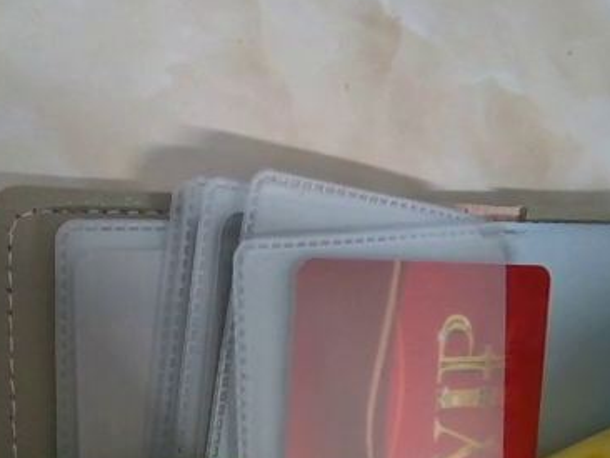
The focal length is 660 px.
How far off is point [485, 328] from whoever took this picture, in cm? 11.7 cm or so.
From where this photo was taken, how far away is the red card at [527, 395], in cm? That's 12.4 cm.
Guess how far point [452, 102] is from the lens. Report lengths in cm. That's 13.7 cm.
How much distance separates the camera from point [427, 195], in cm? Close to 13.3 cm.
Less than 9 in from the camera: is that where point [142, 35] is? yes
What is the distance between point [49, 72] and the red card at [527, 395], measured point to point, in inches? My estimate is 3.9 in.
